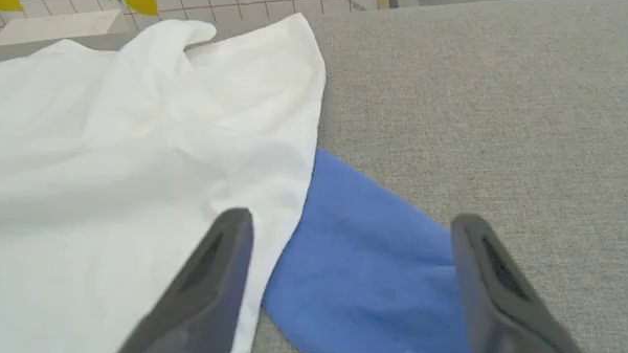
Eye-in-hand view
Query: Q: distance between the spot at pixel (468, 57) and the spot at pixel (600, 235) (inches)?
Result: 6.0 in
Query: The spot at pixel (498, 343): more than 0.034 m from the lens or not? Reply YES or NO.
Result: YES
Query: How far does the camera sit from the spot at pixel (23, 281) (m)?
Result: 0.234 m
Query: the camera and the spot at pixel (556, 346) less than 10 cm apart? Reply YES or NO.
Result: YES
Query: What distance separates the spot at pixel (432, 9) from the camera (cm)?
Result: 39.0 cm
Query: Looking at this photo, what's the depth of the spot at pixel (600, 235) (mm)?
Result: 219 mm
